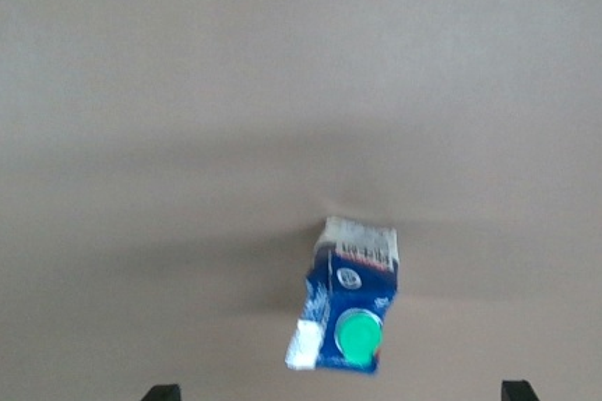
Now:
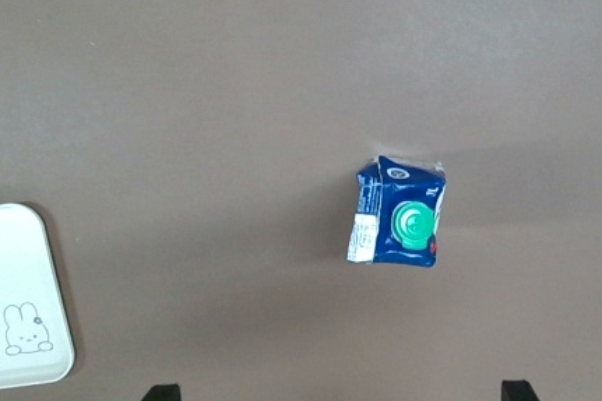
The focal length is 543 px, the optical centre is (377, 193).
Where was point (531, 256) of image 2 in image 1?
[472, 330]
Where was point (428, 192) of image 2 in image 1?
[377, 301]
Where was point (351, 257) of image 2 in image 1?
[289, 359]
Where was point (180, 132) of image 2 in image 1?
[122, 165]
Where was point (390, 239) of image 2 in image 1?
[332, 347]
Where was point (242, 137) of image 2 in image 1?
[189, 179]
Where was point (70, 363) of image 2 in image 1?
out of view
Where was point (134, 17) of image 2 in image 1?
[82, 35]
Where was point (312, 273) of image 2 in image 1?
[249, 324]
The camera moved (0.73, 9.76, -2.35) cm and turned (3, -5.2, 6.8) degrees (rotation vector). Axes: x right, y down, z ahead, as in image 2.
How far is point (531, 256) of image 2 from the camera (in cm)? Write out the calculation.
In image 1: (472, 330)
Lens distortion: small
With the camera's turn undone = (472, 330) rotated by (-3, 5.2, -6.8) degrees = (543, 348)
Parallax in y = 348 - 256 = 92 px
Pixels from centre = 348 - 193 = 155 px
Depth = (focal length * move down - pixels from centre * move ahead) / parallax = (543 * 9.76 - 155 * (-2.35)) / 92 = (5299.68 - (-364.25)) / 92 = 5663.93 / 92 = 61.6 cm
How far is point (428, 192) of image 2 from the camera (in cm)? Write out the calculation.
In image 1: (377, 301)
Lens distortion: small
With the camera's turn undone = (377, 301) rotated by (-3, 5.2, -6.8) degrees = (441, 328)
Parallax in y = 328 - 192 = 136 px
Pixels from centre = 328 - 193 = 135 px
Depth = (focal length * move down - pixels from centre * move ahead) / parallax = (543 * 9.76 - 135 * (-2.35)) / 136 = (5299.68 - (-317.25)) / 136 = 5616.93 / 136 = 41.3 cm
